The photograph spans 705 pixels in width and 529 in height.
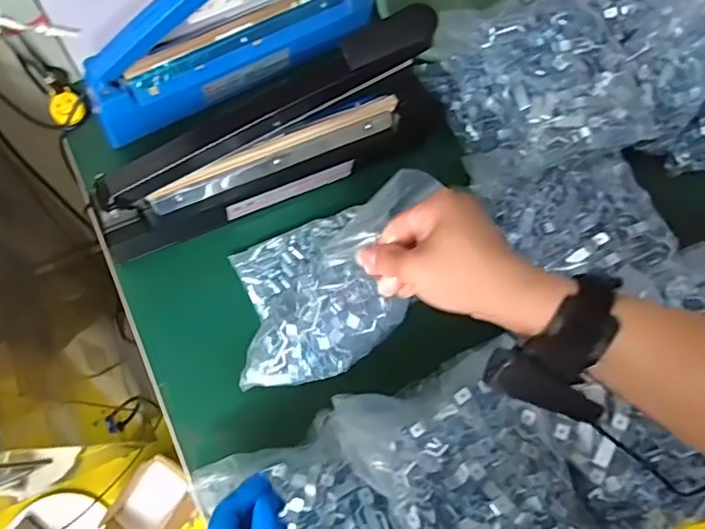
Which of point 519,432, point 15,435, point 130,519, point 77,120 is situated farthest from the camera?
point 130,519

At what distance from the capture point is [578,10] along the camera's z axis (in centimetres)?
63.9

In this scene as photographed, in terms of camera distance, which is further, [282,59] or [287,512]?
[282,59]

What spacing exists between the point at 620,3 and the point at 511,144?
28.8cm

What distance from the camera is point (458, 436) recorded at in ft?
1.561

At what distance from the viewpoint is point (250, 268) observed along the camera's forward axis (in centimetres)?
68.8

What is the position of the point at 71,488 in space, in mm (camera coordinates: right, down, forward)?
(-657, 522, 1264)

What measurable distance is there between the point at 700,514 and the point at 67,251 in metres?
1.145

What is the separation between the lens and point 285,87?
0.781m

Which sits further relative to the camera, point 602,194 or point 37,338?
point 37,338

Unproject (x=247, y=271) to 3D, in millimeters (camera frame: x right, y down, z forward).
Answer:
(-131, 9, 686)

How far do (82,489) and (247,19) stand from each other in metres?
1.113

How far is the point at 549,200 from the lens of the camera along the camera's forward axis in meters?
0.632

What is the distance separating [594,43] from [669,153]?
0.870 ft

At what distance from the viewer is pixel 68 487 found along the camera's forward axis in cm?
126.8

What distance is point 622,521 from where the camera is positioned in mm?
491

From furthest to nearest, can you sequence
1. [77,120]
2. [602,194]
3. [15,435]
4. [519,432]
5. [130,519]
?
[130,519] > [15,435] > [77,120] > [602,194] > [519,432]

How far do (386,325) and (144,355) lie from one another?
1.021 ft

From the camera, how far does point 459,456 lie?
18.65 inches

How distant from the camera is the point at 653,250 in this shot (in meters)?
0.644

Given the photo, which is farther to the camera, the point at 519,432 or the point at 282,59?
the point at 282,59

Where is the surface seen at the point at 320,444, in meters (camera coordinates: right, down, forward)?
(-0.037, 0.195, 0.616)

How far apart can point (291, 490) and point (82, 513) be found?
96.7 centimetres
